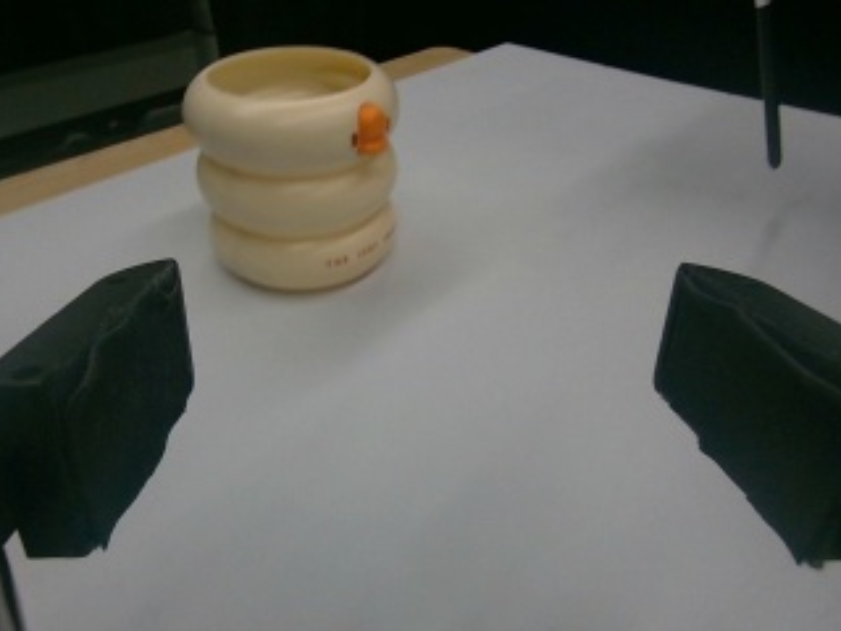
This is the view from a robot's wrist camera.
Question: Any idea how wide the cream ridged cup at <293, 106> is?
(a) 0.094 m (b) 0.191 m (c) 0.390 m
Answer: (a) 0.094 m

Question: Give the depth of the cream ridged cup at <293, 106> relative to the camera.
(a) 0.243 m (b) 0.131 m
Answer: (a) 0.243 m

